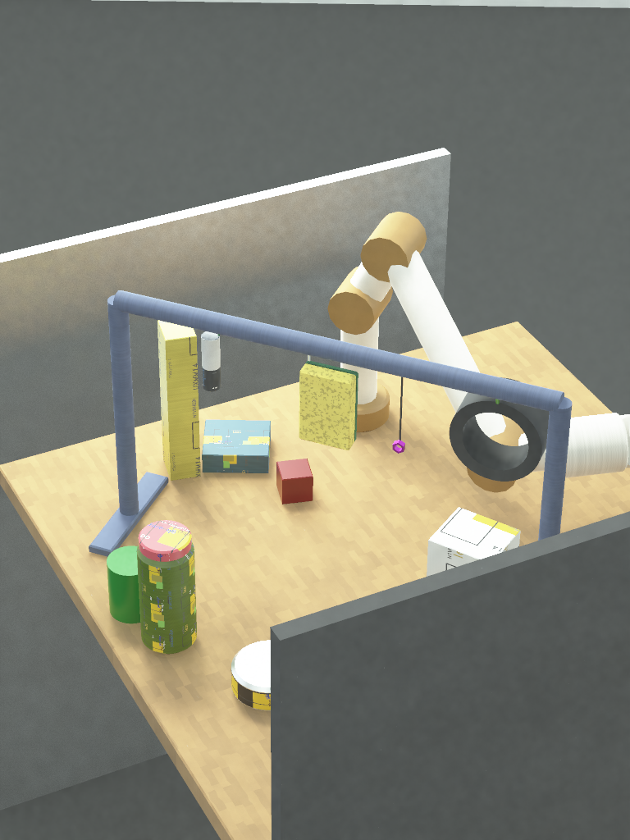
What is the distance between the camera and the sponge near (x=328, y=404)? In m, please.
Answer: Around 2.41 metres.
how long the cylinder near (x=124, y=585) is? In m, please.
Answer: Around 0.09 metres.
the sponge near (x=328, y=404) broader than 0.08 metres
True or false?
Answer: False.
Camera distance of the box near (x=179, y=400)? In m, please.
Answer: Around 2.65 metres.
